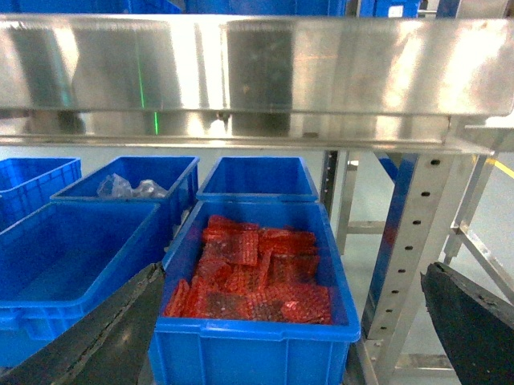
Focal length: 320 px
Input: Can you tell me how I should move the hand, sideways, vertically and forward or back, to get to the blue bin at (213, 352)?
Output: 3.4 inches left, then 14.8 inches down, then 9.0 inches forward
